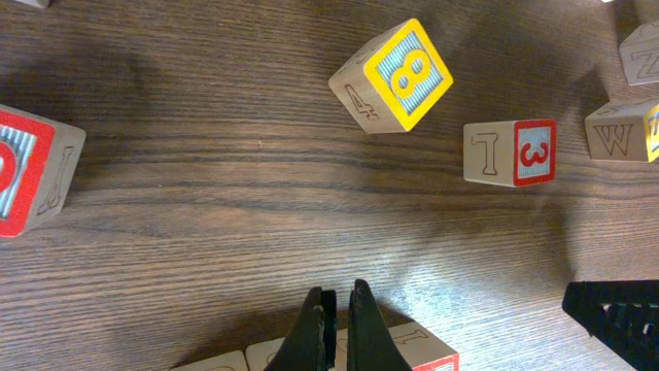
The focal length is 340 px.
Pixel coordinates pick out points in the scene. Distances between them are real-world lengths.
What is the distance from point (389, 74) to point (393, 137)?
0.044m

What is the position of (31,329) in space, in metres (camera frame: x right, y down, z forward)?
(-0.100, 0.048, 0.111)

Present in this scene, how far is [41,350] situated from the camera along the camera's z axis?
11.2 centimetres

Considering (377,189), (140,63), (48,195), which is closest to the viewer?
(48,195)

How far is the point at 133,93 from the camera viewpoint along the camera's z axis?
0.115 m

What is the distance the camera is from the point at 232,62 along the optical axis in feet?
0.417

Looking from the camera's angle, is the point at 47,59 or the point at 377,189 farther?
the point at 377,189

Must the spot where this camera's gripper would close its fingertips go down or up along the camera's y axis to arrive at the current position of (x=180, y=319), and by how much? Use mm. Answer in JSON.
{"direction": "down", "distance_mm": 18}

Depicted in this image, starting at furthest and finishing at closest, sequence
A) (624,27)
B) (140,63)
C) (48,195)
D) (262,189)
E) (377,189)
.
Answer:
(624,27), (377,189), (262,189), (140,63), (48,195)

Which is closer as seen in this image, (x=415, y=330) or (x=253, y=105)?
(x=253, y=105)

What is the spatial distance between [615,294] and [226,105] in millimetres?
190

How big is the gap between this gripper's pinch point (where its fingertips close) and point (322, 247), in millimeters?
56

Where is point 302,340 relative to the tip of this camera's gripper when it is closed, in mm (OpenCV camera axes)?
(-5, -2, -26)

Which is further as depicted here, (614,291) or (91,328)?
(614,291)

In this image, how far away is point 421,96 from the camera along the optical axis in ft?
0.417

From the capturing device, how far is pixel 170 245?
0.411 ft

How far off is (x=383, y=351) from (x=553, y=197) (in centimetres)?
20.2

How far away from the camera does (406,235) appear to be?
169mm

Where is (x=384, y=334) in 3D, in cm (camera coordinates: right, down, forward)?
(1.1, 3.1, 7.0)

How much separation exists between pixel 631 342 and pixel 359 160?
5.53 inches

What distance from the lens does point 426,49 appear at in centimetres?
12.6

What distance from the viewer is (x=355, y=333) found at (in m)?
0.072

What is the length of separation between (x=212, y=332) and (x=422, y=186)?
11.7cm

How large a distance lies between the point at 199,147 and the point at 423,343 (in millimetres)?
132

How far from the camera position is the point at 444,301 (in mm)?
185

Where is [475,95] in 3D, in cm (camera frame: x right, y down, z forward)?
(7.7, -4.8, 17.7)

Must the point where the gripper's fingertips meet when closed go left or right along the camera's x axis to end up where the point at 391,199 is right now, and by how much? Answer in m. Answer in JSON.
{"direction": "right", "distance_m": 0.031}
